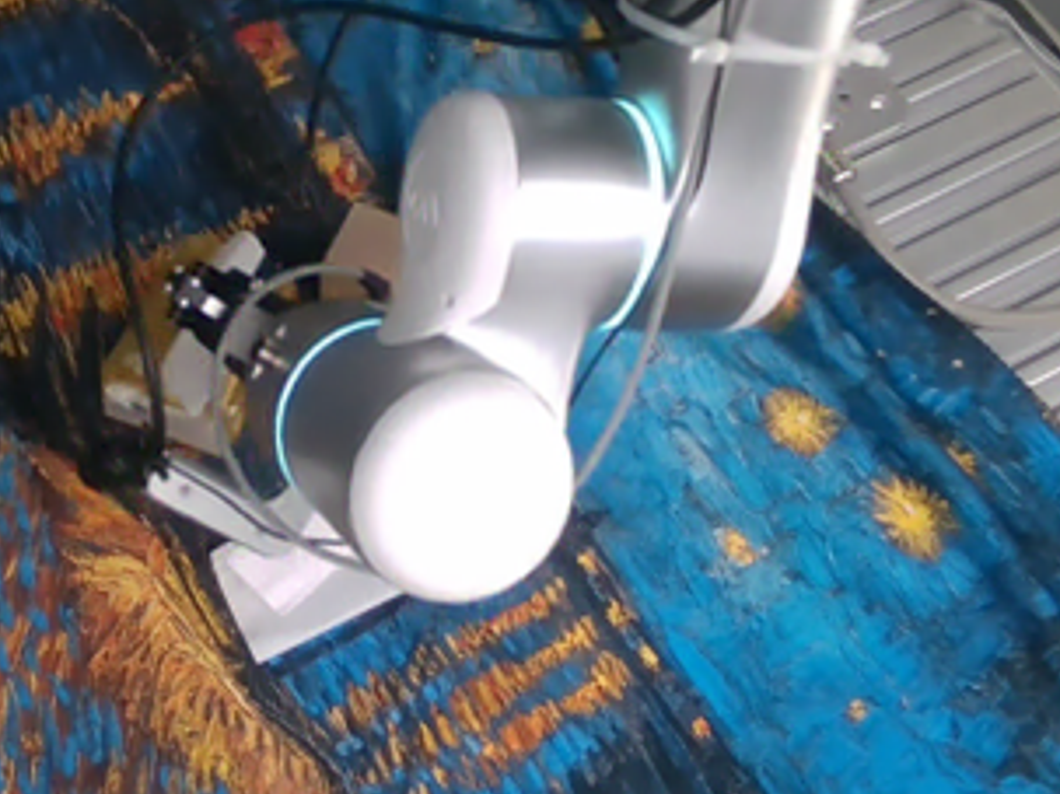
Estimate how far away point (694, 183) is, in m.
0.656
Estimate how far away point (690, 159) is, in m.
0.654
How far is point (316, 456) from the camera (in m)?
0.682
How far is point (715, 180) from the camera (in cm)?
65.6
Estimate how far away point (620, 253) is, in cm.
65.1
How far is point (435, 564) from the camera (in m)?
0.601
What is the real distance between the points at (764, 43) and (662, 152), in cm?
6.2
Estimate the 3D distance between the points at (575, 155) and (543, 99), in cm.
3.4
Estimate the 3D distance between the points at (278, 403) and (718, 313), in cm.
20.3
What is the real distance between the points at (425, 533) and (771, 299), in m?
0.203
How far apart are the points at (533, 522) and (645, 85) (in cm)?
20.0
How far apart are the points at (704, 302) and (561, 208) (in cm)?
8.7
